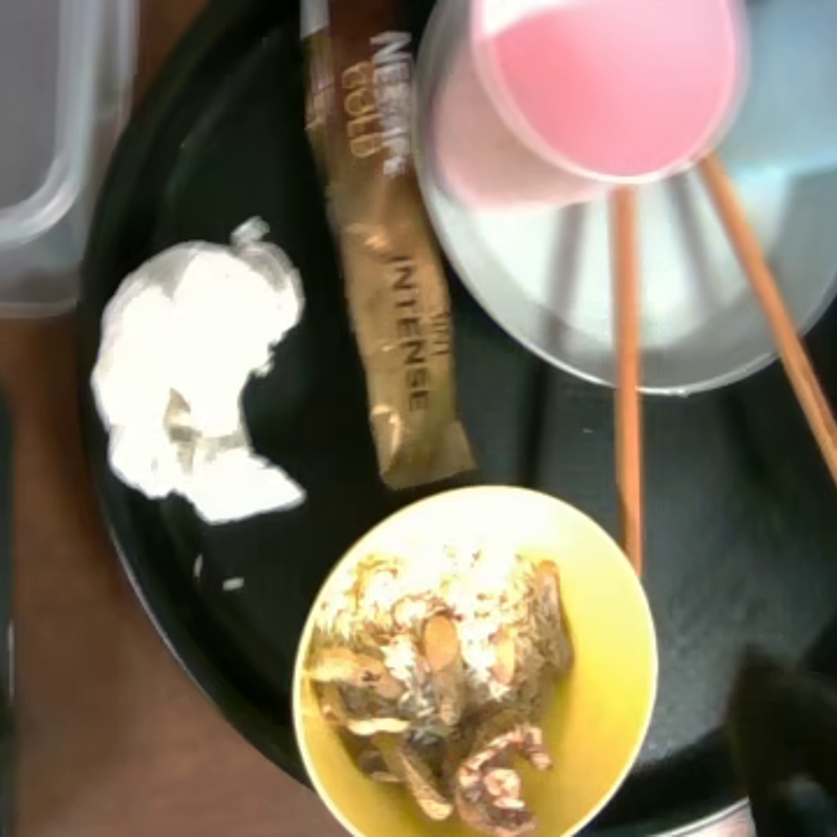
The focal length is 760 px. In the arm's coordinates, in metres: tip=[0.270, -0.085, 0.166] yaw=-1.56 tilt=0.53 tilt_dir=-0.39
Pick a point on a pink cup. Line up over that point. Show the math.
Pink cup: pixel (589, 89)
Going straight down, the gripper lands at: (262, 532)
Error right in the picture ≈ 0.080 m
Error up in the picture ≈ 0.127 m
Picture right, in the arm's axes = (cos(yaw), sin(yaw)) = (cos(-1.56), sin(-1.56)) = (0.011, -1.000)
Picture up, in the arm's axes = (-sin(yaw), cos(yaw)) = (1.000, 0.011)
Move = error right · picture right + error up · picture up = 0.080 · (0.011, -1.000) + 0.127 · (1.000, 0.011) = (0.128, -0.079) m
Target = tip + move = (0.270, -0.085) + (0.128, -0.079) = (0.398, -0.164) m
Distance to move = √(0.128² + (-0.079)²) = 0.150 m
Lined up to begin with (within 0.02 m)? 0.150 ≥ 0.02, so no
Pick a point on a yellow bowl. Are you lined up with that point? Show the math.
Yellow bowl: pixel (594, 721)
Going straight down, the gripper lands at: (262, 532)
Error right in the picture ≈ 0.111 m
Error up in the picture ≈ -0.064 m
Picture right, in the arm's axes = (cos(yaw), sin(yaw)) = (cos(-1.56), sin(-1.56)) = (0.011, -1.000)
Picture up, in the arm's axes = (-sin(yaw), cos(yaw)) = (1.000, 0.011)
Move = error right · picture right + error up · picture up = 0.111 · (0.011, -1.000) + (-0.064) · (1.000, 0.011) = (-0.063, -0.112) m
Target = tip + move = (0.270, -0.085) + (-0.063, -0.112) = (0.207, -0.197) m
Distance to move = √((-0.063)² + (-0.112)²) = 0.129 m
Lined up (within 0.02 m)? 0.129 ≥ 0.02, so no
